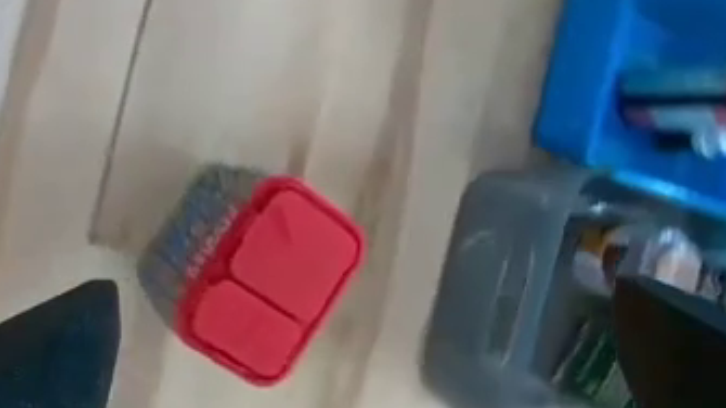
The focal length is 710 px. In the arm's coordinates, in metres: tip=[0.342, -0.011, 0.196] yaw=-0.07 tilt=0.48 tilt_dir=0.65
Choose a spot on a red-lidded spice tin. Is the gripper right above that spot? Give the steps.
Red-lidded spice tin: pixel (258, 274)
Where the gripper would land: (165, 215)
Gap right in the image ≈ 0.018 m
Gap up in the image ≈ -0.014 m
Image right, in the arm's axes = (cos(yaw), sin(yaw)) = (cos(-0.07), sin(-0.07)) = (0.998, -0.070)
Image up, in the arm's axes = (-sin(yaw), cos(yaw)) = (0.070, 0.998)
Move = gap right · image right + gap up · image up = 0.018 · (0.998, -0.070) + (-0.014) · (0.070, 0.998) = (0.017, -0.015) m
Target = tip + move = (0.342, -0.011) + (0.017, -0.015) = (0.359, -0.026) m
Distance to move = √(0.017² + (-0.015)²) = 0.023 m
Lined up (within 0.02 m)? 0.023 ≥ 0.02, so no
